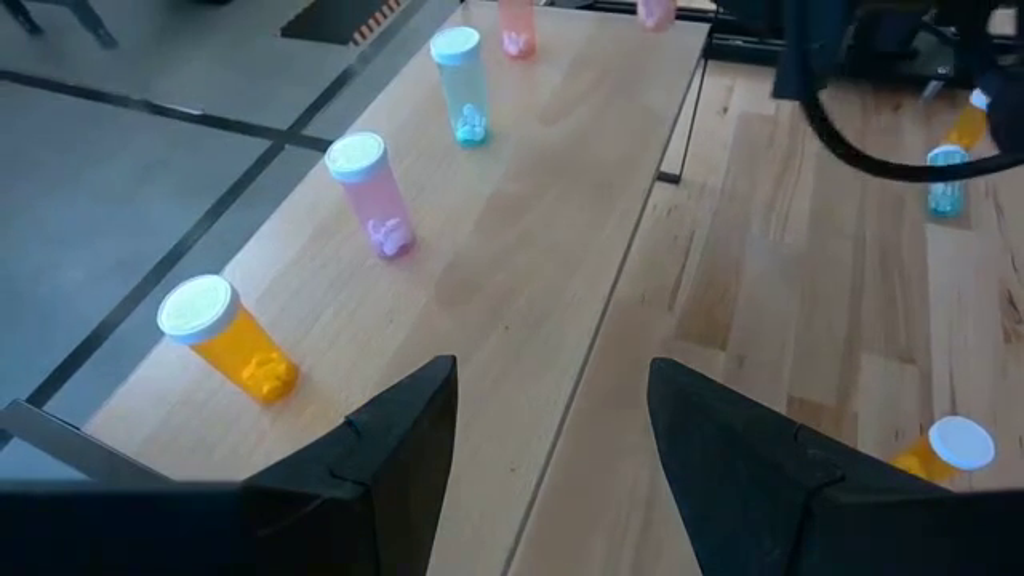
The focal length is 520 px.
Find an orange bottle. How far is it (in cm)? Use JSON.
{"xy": [204, 319], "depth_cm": 17.8}
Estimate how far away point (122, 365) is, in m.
1.455
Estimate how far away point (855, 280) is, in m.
0.402
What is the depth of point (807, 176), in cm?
47.0
